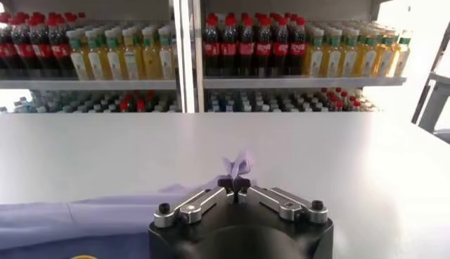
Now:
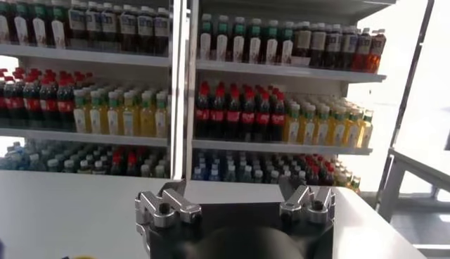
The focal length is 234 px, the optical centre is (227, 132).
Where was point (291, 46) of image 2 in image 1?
out of view
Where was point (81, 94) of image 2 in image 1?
[75, 35]
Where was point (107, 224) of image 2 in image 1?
[112, 160]
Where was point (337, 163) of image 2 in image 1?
[362, 98]
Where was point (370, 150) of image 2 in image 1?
[404, 79]
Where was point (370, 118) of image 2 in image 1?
[408, 40]
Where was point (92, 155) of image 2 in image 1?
[100, 105]
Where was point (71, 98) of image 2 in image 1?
[65, 41]
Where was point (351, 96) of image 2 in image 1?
[383, 18]
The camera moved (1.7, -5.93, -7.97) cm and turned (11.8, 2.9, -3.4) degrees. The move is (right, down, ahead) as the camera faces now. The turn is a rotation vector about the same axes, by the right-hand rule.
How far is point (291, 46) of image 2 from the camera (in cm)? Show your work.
In image 1: out of view, so can't triangulate
Depth by eye ≈ 104.0 cm
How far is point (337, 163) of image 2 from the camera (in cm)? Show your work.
In image 1: (362, 98)
Lens distortion: small
Without the rotation = (362, 98) rotated by (-11.8, -2.9, 3.4) degrees = (346, 154)
Disparity in x = 346 − 337 = 9 px, too small to triangulate
Depth by eye ≈ 132.1 cm
